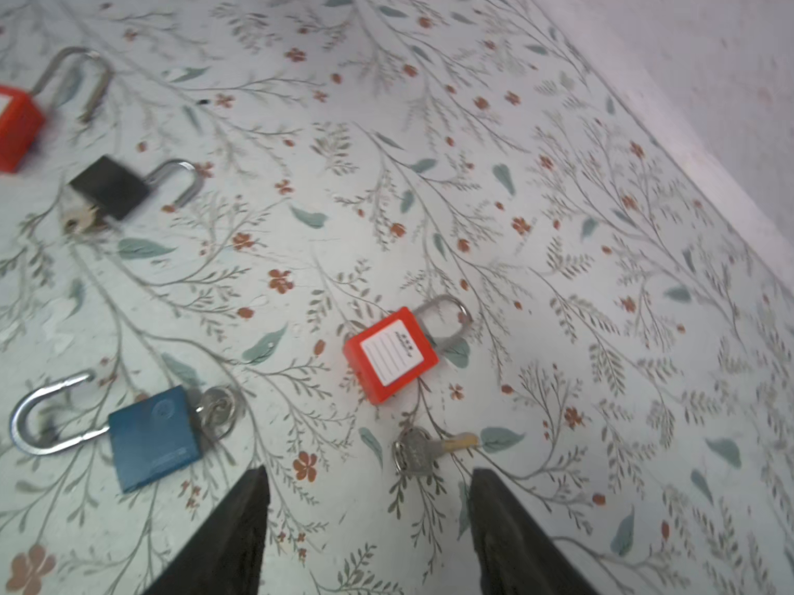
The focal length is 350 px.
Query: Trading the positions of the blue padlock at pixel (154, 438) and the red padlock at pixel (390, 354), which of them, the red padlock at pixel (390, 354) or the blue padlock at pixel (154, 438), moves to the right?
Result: the blue padlock
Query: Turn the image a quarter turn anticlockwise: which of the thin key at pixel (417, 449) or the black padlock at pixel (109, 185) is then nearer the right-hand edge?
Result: the thin key
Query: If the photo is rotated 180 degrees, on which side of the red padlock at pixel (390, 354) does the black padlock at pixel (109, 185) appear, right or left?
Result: right
